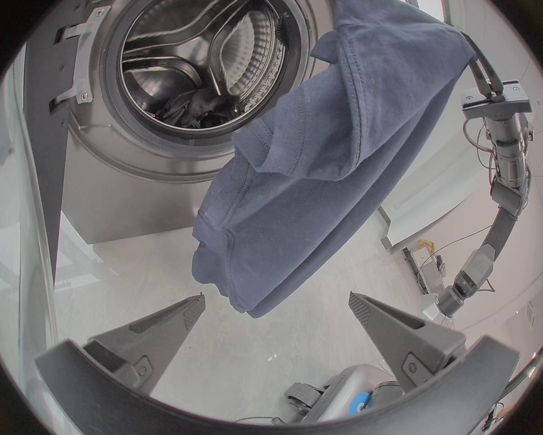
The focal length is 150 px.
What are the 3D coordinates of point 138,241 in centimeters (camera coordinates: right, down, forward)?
(-40.2, 7.2, 36.7)

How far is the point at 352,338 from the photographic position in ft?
1.866

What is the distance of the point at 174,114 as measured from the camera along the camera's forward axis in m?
0.287

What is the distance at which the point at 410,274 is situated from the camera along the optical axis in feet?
5.583

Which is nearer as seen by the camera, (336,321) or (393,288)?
(336,321)

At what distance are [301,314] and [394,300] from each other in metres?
1.165

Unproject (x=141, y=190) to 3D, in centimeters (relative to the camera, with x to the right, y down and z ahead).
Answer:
(-27.0, -5.7, 25.5)

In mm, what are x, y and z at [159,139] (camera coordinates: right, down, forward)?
(-190, -131, 204)

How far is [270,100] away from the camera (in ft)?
0.907

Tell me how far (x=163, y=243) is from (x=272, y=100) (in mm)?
492

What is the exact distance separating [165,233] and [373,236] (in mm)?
1770

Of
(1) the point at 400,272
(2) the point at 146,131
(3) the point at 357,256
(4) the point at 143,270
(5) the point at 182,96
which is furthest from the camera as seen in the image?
(1) the point at 400,272

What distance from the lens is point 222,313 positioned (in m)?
0.396

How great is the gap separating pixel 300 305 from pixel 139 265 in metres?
0.577

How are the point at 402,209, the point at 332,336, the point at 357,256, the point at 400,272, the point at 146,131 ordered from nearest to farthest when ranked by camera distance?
the point at 146,131 < the point at 332,336 < the point at 357,256 < the point at 400,272 < the point at 402,209

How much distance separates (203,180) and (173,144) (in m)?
0.114

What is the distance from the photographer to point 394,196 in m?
2.010

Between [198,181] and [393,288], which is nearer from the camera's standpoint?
[198,181]

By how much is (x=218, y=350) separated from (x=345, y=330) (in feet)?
1.938

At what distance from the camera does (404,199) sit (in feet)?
6.199

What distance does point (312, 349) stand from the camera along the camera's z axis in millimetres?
454

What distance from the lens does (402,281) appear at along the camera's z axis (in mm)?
1373

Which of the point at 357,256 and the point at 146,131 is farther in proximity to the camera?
the point at 357,256
